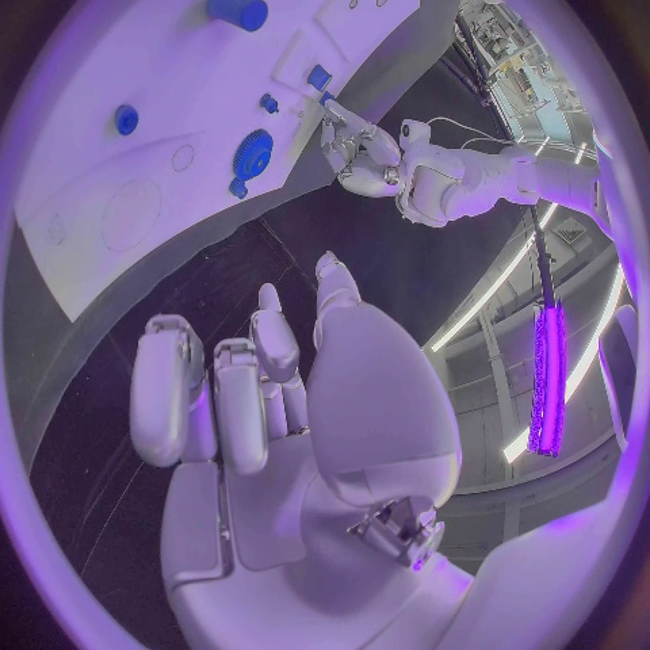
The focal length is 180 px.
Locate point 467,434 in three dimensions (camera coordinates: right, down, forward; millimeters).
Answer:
(2252, 1322, 2014)

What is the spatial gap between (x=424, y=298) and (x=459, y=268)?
314 millimetres

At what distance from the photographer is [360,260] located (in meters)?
1.009

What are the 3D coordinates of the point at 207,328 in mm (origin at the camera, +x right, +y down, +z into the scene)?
(-443, 12, 654)

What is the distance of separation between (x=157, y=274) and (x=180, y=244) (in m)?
0.047

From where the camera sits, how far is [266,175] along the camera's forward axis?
26.0cm

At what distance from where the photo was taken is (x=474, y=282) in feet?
3.306

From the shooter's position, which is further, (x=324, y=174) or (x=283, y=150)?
(x=324, y=174)

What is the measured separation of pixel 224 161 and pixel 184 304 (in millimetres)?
597

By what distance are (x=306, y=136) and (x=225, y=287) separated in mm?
587

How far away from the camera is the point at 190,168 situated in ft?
0.415

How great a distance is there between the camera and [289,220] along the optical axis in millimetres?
901

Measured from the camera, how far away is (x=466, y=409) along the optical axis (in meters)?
2.229

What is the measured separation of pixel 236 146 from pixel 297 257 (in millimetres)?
785

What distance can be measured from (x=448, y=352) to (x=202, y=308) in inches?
129.15

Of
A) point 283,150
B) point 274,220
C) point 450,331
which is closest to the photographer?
point 283,150

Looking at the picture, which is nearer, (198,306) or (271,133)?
(271,133)

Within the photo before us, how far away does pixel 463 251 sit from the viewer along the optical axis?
94.8 centimetres

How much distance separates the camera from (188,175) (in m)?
0.131

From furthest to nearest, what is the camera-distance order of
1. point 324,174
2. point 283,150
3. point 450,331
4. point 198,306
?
point 450,331
point 198,306
point 324,174
point 283,150

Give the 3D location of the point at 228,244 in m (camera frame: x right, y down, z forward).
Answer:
(-0.379, -0.270, 0.684)

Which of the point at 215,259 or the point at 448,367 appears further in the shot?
the point at 448,367

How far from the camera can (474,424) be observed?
1999 mm
